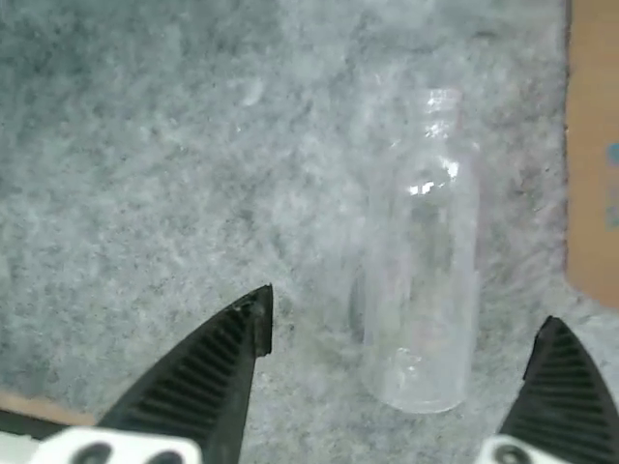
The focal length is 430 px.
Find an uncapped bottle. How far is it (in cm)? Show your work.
Location: (422, 260)
Opposite edges: (419, 412), (422, 91)
Span in pixels = √((422 - 419)² + (412 - 91)²) = 321 px
Real span ≈ 14.5 cm
Distance = focal length · real span / span in pixels = 430 · 14.5 / 321 = 19.4 cm
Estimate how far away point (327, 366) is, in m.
0.193
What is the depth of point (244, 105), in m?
0.155
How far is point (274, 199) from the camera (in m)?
0.167
